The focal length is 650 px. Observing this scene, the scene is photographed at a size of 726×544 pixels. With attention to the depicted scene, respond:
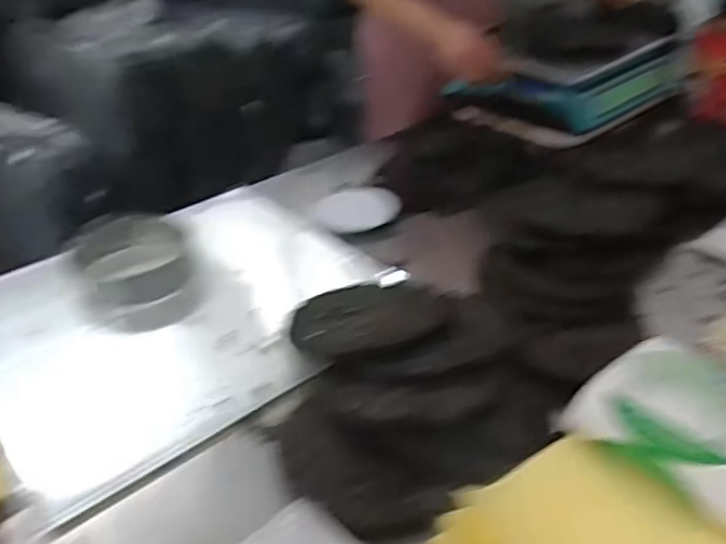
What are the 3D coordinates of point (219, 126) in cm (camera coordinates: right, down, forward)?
(-45.1, -46.0, 207.2)

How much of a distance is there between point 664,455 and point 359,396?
0.30 metres

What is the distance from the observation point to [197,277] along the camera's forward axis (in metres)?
1.01

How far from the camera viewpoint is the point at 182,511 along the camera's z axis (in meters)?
0.66

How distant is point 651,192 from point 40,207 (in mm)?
1663

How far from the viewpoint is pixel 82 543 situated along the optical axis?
0.62 meters

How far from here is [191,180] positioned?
2.02 m

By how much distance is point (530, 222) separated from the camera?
94.2 cm

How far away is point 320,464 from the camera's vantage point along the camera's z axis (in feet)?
2.16

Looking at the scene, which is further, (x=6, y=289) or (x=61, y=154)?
(x=61, y=154)

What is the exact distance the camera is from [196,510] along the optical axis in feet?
2.19

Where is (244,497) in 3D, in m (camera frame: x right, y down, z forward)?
(-0.123, 0.236, 0.686)

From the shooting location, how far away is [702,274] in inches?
35.78

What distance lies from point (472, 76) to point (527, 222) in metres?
0.36

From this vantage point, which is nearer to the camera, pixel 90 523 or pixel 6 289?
pixel 90 523

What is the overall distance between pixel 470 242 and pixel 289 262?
0.28 meters

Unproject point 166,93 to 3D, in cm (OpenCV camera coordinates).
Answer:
(-57.5, -52.3, 193.1)

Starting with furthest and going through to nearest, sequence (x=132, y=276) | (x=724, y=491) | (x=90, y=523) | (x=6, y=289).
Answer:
(x=132, y=276)
(x=6, y=289)
(x=90, y=523)
(x=724, y=491)

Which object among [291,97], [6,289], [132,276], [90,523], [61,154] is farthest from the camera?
[291,97]

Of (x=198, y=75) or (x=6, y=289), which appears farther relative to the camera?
(x=198, y=75)

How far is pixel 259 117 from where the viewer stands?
2.16 metres

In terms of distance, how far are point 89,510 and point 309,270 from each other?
1.530ft

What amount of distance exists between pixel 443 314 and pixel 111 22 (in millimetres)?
1591
